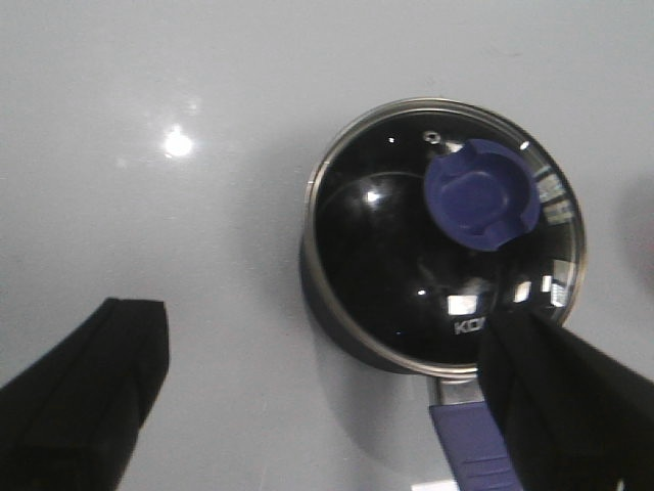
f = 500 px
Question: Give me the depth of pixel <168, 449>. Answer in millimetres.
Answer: 317 millimetres

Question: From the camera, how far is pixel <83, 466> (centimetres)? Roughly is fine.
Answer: 7 centimetres

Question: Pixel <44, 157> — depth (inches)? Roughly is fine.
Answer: 15 inches

